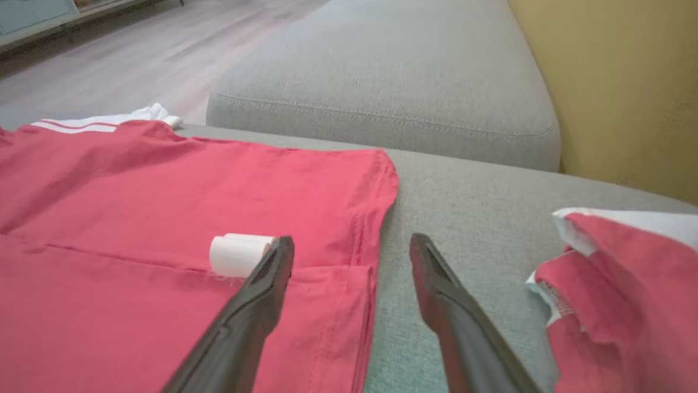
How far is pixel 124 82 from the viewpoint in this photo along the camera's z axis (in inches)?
53.27

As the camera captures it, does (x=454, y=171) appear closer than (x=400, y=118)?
Yes

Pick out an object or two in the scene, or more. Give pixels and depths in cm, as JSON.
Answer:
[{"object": "yellow wall", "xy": [639, 71], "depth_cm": 33.4}]

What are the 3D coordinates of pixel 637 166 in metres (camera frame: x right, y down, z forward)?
(0.339, -0.035, 0.337)

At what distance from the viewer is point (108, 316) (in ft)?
0.46

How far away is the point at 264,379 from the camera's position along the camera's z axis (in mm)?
122

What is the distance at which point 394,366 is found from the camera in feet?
0.42

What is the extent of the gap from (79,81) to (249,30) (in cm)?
97.0

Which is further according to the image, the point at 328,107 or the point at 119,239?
the point at 328,107

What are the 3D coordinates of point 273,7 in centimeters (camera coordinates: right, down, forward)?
(-58.2, -146.0, 236.4)

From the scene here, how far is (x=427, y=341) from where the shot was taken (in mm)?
137

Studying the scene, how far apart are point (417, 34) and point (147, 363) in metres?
0.61

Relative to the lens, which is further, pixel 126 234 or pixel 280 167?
pixel 280 167

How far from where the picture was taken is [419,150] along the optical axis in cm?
39.7

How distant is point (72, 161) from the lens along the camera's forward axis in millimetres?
228

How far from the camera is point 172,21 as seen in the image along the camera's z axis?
6.955 ft

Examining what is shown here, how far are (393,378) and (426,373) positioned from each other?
0.61 inches

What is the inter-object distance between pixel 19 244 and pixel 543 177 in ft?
1.32
